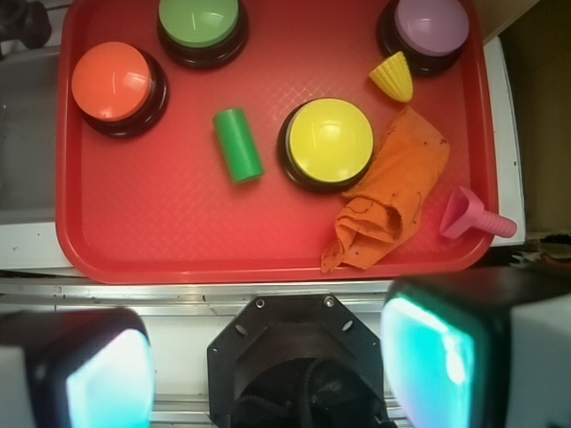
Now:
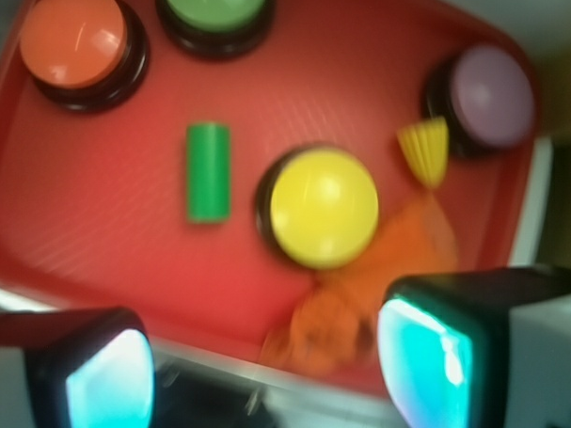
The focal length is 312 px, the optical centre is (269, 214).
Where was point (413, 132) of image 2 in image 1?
[380, 68]
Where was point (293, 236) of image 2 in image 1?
[315, 169]
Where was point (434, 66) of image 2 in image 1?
[379, 14]
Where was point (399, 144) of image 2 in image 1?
[372, 81]
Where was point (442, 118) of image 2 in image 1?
[399, 52]
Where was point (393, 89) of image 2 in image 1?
[354, 42]
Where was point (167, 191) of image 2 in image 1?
[212, 173]
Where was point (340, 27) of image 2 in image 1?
[298, 12]
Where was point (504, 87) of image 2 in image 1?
[437, 9]
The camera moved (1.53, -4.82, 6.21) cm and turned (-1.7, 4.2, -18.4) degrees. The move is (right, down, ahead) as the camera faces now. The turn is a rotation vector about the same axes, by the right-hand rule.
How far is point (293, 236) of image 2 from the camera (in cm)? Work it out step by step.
Match in image 1: (315, 169)
Lens distortion: small
With the camera's turn undone = (315, 169) rotated by (1.7, -4.2, 18.4) degrees = (306, 173)
Disparity in y = 173 - 236 = -63 px
Pixels from centre = 173 - 214 = -41 px
Depth = (focal length · move down - pixels from centre · move ahead) / disparity = (312 · (-4.82) - (-41) · 6.21) / (-63) = (-1503.84 - (-254.61)) / (-63) = -1249.23 / (-63) = 19.8 cm
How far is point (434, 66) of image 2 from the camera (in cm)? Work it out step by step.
Match in image 1: (379, 14)
Lens distortion: too large to triangulate
Estimated depth ≈ 23.3 cm
